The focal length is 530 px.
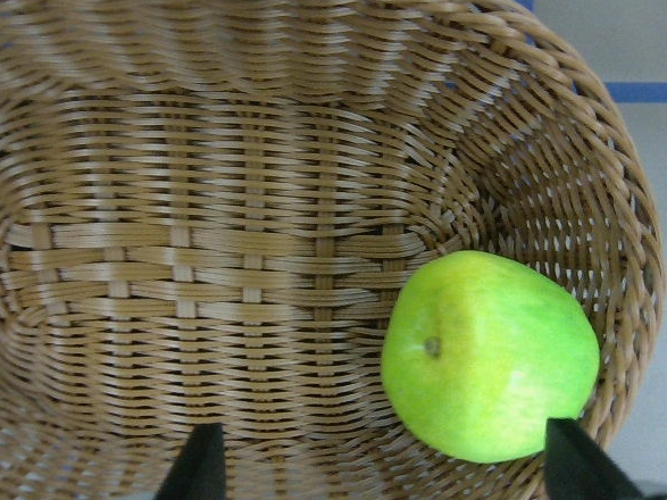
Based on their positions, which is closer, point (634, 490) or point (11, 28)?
point (634, 490)

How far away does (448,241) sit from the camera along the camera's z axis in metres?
0.251

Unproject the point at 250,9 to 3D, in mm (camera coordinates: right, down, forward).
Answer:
(-30, -87, 190)

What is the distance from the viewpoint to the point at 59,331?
246 mm

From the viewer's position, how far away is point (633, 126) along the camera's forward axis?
0.851 feet

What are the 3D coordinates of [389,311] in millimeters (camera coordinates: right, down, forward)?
(27, 30, 255)

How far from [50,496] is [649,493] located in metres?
0.311

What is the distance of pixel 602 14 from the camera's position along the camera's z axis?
248mm

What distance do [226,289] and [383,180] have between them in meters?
0.088

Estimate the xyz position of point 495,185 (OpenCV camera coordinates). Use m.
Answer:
(0.076, -0.030, 0.244)

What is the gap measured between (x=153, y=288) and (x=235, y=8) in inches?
5.02

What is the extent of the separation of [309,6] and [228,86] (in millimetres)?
59

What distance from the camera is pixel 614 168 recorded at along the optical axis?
0.637 feet

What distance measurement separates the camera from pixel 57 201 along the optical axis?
0.238 meters

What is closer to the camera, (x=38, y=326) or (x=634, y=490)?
(x=634, y=490)

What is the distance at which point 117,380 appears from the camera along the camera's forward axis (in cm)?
25.2

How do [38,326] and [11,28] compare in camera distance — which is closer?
[11,28]

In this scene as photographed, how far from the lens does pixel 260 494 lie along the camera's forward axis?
0.795 ft

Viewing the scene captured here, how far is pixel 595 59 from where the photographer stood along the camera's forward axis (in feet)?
0.828

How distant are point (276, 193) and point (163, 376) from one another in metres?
0.102

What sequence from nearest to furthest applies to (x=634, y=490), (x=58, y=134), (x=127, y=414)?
1. (x=634, y=490)
2. (x=58, y=134)
3. (x=127, y=414)

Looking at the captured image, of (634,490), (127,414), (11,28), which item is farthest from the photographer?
(127,414)

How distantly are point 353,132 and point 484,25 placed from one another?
7.7 centimetres
